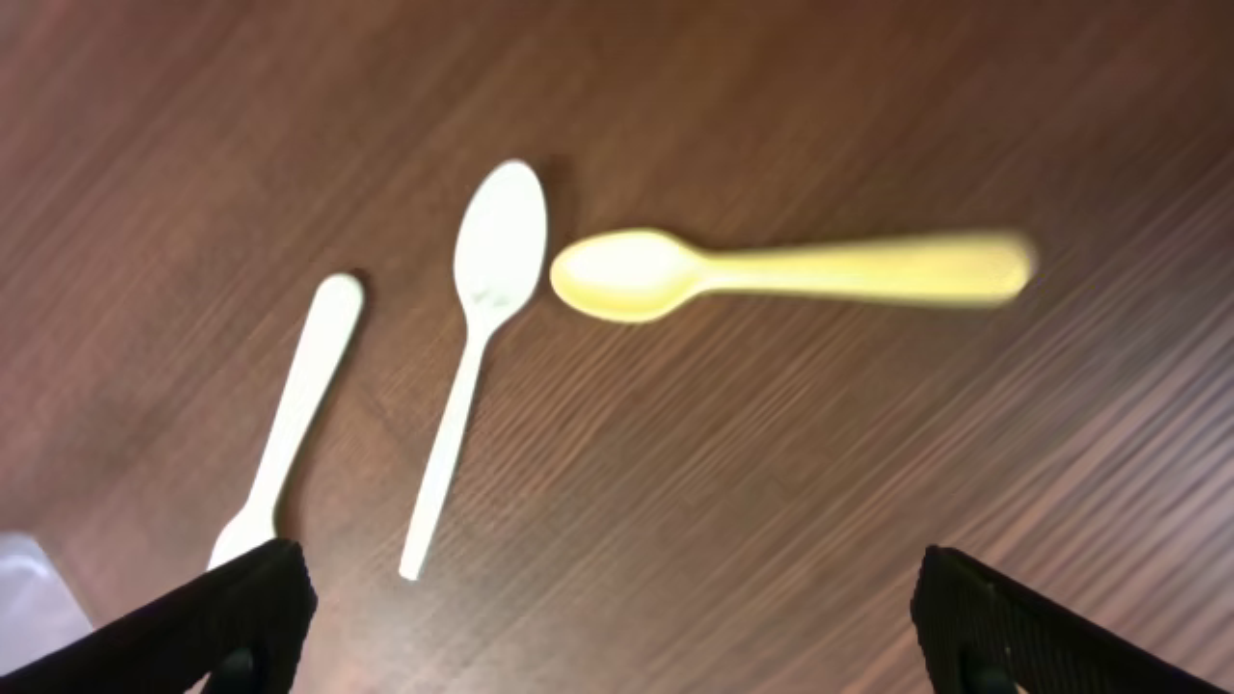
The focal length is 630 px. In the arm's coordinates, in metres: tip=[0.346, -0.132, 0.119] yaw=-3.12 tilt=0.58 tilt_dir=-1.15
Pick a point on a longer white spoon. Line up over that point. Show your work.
Longer white spoon: pixel (504, 234)
Spot straight below the gripper: (706, 478)
Error right in the image ~ -0.079 m
Error up in the image ~ 0.095 m
Image right, in the arm's axes = (cos(yaw), sin(yaw)) = (cos(-3.12), sin(-3.12)) = (-1.000, -0.022)
Image up, in the arm's axes = (-sin(yaw), cos(yaw)) = (0.022, -1.000)
Move = error right * image right + error up * image up = -0.079 * (-1.000, -0.022) + 0.095 * (0.022, -1.000) = (0.081, -0.093) m
Goal = tip + move = (0.346, -0.132) + (0.081, -0.093) = (0.427, -0.225) m
Distance to move = sqrt(0.081**2 + (-0.093)**2) = 0.123 m
Lined up before moving (within 0.02 m)? 0.123 >= 0.02, so no
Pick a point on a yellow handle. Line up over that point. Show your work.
Yellow handle: pixel (970, 268)
Spot straight below the gripper: (706, 478)
Error right in the image ~ 0.090 m
Error up in the image ~ 0.072 m
Image right, in the arm's axes = (cos(yaw), sin(yaw)) = (cos(-3.12), sin(-3.12)) = (-1.000, -0.022)
Image up, in the arm's axes = (-sin(yaw), cos(yaw)) = (0.022, -1.000)
Move = error right * image right + error up * image up = 0.090 * (-1.000, -0.022) + 0.072 * (0.022, -1.000) = (-0.088, -0.074) m
Goal = tip + move = (0.346, -0.132) + (-0.088, -0.074) = (0.258, -0.206) m
Distance to move = sqrt((-0.088)**2 + (-0.074)**2) = 0.115 m
Lined up before moving (within 0.02 m)? 0.115 >= 0.02, so no
